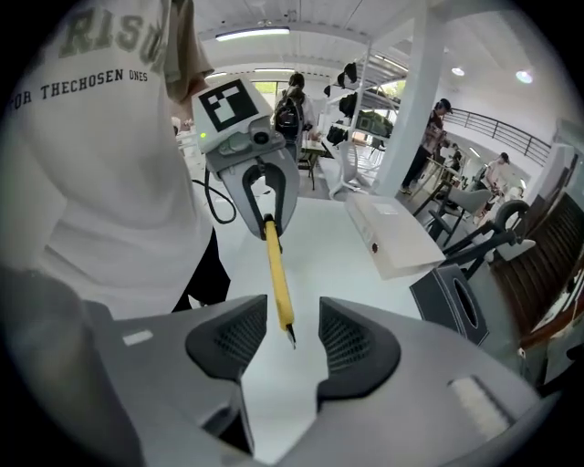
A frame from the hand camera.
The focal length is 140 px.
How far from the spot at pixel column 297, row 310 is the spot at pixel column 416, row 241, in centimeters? 38.4 centimeters
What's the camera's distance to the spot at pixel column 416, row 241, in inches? 12.9 inches
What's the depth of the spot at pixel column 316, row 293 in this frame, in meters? 0.272 meters
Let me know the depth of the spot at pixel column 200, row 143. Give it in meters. 0.112 meters
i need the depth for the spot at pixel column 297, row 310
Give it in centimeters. 24.4 centimeters
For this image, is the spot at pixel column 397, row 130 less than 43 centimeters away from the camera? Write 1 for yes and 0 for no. 0
